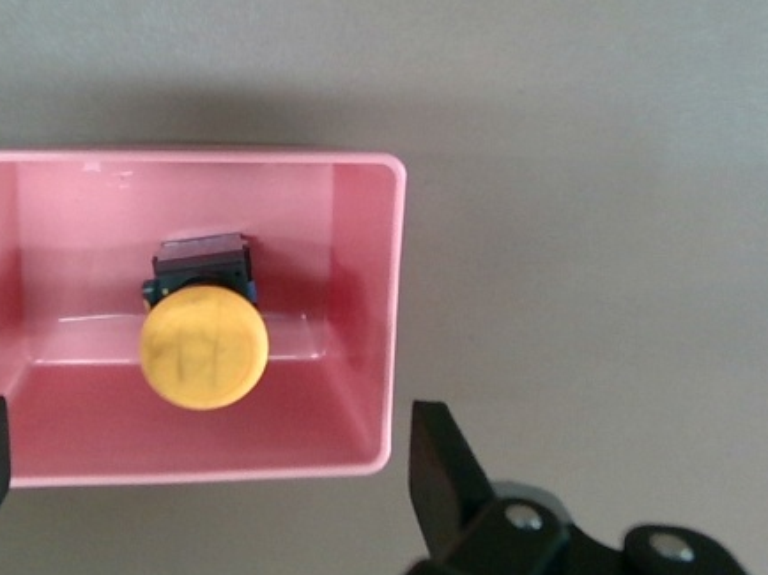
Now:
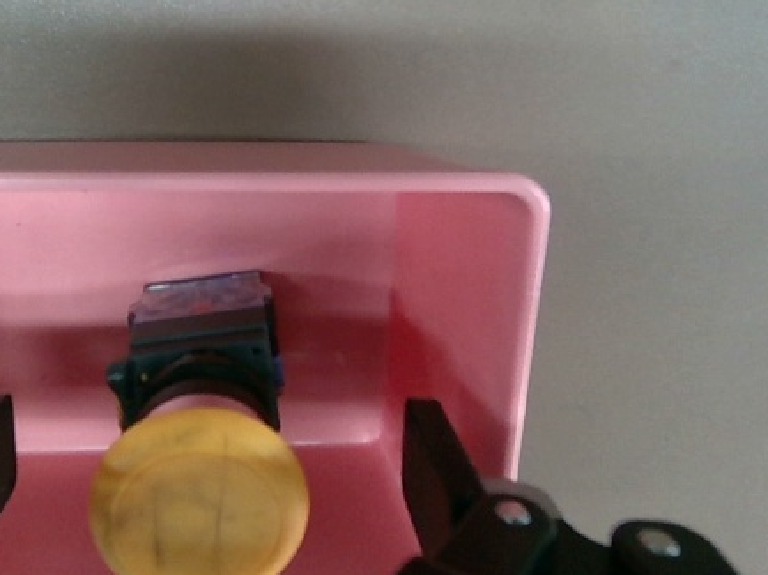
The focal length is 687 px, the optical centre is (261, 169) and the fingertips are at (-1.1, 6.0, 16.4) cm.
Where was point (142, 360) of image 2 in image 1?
[164, 279]
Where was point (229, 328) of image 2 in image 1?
[219, 261]
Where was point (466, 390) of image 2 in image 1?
[367, 301]
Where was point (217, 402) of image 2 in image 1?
[214, 288]
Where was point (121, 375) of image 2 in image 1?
[151, 289]
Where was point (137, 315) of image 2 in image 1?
[158, 257]
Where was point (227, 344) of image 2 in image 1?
[218, 269]
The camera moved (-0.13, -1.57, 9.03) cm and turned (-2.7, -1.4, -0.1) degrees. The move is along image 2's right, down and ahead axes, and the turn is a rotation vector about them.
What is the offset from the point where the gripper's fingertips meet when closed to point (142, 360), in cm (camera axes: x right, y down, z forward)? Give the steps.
Same point in image 1: (164, 279)
Lens distortion: small
Without the rotation = (164, 279) rotated by (2.7, 1.4, 0.1) degrees = (181, 246)
Shift in y = 246 - 360 = -114 px
Pixels from centre = 246 - 169 = 77 px
Depth = (focal length × move down - pixels from centre × move ahead) / shift = (687 × (-1.57) - 77 × 9.03) / (-114) = (-1078.59 - 695.31) / (-114) = -1773.9 / (-114) = 15.6 cm
Right of the camera = (x - centre x) × depth / focal length = (142 - 261) × 15.6 / 687 = -2.7 cm
Down from the camera = (y - centre y) × depth / focal length = (360 - 169) × 15.6 / 687 = 4.3 cm
From the fingertips = (right, down, depth) - fingertips = (-2.7, 4.3, 15.6) - (-1.1, 6.0, 16.4) = (-1.6, -1.7, -0.8) cm
Between the fingers? maybe
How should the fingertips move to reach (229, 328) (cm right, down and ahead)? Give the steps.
Same point in image 1: (219, 261)
Lens distortion: small
Without the rotation = (219, 261) rotated by (2.7, 1.4, 0.1) degrees = (236, 228)
Shift in y = 228 - 328 = -100 px
Pixels from centre = 228 - 169 = 59 px
Depth = (focal length × move down - pixels from centre × move ahead) / shift = (687 × (-1.57) - 59 × 9.03) / (-100) = (-1078.59 - 532.77) / (-100) = -1611.36 / (-100) = 16.1 cm
Right of the camera = (x - centre x) × depth / focal length = (229 - 261) × 16.1 / 687 = -0.7 cm
Down from the camera = (y - centre y) × depth / focal length = (328 - 169) × 16.1 / 687 = 3.7 cm
From the fingertips = (right, down, depth) - fingertips = (-0.7, 3.7, 16.1) - (-1.1, 6.0, 16.4) = (0.4, -2.3, -0.3) cm
Between the fingers? no
